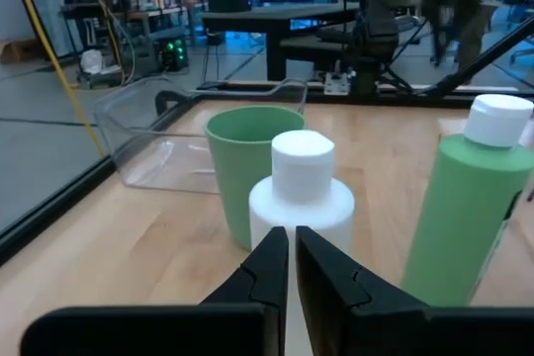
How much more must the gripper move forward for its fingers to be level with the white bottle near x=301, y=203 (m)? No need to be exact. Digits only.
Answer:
0.03
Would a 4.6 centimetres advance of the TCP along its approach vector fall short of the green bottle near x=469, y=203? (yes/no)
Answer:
yes
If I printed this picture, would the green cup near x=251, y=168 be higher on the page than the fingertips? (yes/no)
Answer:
yes
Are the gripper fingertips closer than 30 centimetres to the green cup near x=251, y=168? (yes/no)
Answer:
yes
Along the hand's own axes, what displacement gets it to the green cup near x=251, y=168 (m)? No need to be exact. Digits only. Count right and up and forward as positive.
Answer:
-0.02, -0.02, 0.14
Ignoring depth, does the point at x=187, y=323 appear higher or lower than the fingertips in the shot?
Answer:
lower
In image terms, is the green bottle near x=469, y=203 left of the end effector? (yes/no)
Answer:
no
